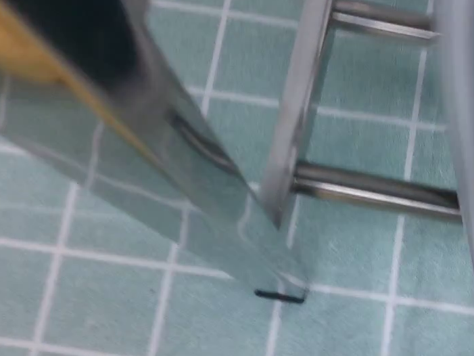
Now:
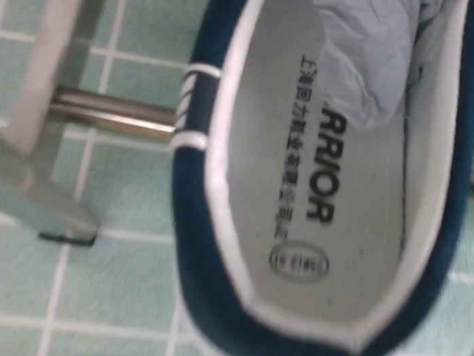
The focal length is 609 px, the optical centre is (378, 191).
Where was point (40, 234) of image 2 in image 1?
[256, 291]
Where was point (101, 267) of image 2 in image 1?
[311, 323]
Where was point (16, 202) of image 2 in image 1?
[257, 273]
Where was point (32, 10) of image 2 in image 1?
[240, 72]
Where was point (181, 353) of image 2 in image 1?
out of view
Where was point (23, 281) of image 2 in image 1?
[241, 336]
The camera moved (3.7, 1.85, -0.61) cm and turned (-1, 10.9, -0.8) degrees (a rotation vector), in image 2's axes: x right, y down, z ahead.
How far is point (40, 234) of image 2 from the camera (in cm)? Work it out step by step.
In image 1: (256, 291)
Lens distortion: small
Without the rotation = (256, 291) rotated by (1, -10.9, 0.8) degrees = (128, 283)
Shift in x = 128 - 40 = 88 px
Pixels from centre = 128 - 378 = -250 px
Depth = (focal length × move right - pixels from centre × move ahead) / shift = (609 × 3.7 - (-250) × (-0.61)) / 88 = (2253.3 - 152.5) / 88 = 2100.8 / 88 = 23.9 cm
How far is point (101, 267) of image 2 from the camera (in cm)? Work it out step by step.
In image 1: (311, 323)
Lens distortion: small
Without the rotation = (311, 323) rotated by (1, -10.9, 0.8) degrees = (188, 315)
Shift in x = 188 - 101 = 87 px
Pixels from centre = 188 - 378 = -190 px
Depth = (focal length × move right - pixels from centre × move ahead) / shift = (609 × 3.7 - (-190) × (-0.61)) / 87 = (2253.3 - 115.9) / 87 = 2137.4 / 87 = 24.6 cm
